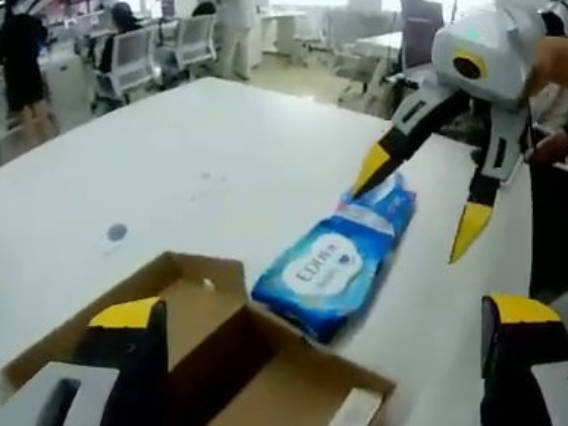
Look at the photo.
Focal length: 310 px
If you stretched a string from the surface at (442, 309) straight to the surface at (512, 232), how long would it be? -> approx. 23.1 cm
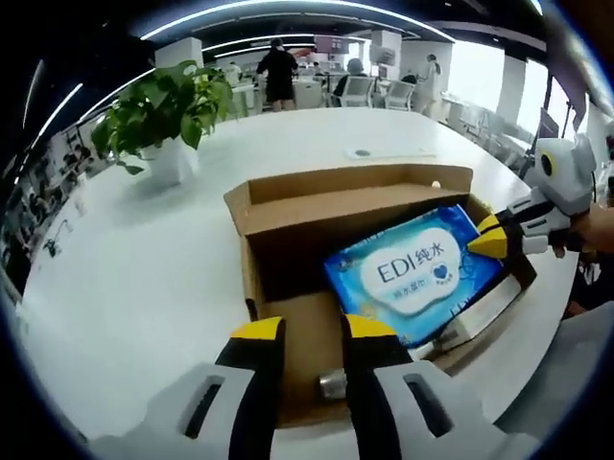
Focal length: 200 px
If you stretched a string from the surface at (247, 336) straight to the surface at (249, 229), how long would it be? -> approx. 11.1 cm
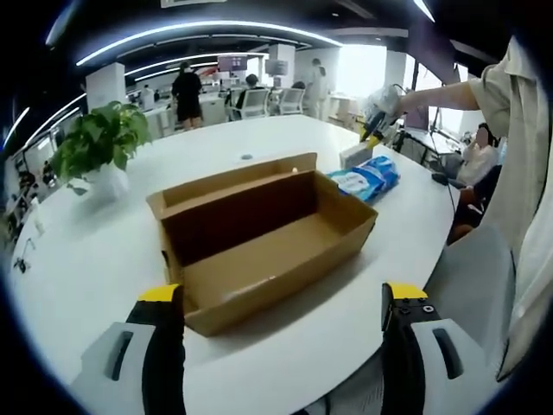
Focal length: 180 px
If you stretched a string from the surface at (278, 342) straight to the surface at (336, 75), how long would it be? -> approx. 611.1 cm
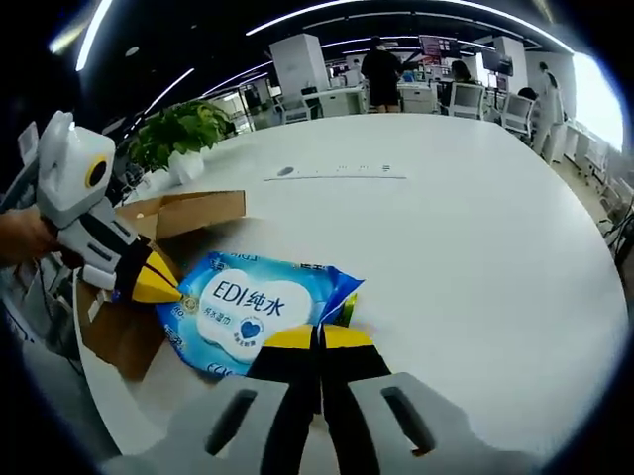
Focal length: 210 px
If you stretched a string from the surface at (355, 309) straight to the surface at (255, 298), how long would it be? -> approx. 8.5 cm
